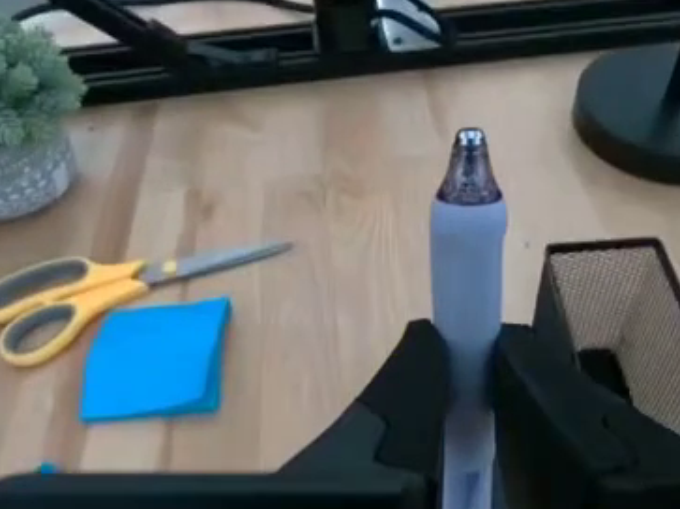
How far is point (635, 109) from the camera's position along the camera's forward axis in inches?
17.12

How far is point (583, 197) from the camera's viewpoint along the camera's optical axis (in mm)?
420

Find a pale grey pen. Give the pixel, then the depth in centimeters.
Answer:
[469, 270], 9.4 centimeters

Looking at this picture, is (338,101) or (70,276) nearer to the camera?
(70,276)

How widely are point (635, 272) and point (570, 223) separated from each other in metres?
0.142

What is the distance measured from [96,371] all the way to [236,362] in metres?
0.077

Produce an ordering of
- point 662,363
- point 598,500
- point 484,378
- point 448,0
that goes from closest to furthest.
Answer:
point 598,500 < point 484,378 < point 662,363 < point 448,0

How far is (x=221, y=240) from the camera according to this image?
43.0 centimetres

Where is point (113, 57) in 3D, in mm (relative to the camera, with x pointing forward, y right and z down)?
(570, -204, -180)

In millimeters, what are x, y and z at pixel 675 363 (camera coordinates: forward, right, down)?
(243, 143, 47)

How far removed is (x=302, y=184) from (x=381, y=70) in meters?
0.156

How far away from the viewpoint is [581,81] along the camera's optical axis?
1.525 ft

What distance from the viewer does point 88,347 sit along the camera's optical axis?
37.1 cm

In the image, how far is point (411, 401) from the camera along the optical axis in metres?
0.073

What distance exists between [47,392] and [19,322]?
0.171ft

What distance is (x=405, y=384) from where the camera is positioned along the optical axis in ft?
0.256

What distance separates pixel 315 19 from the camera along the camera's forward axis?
52.6 centimetres

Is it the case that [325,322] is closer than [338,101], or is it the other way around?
[325,322]
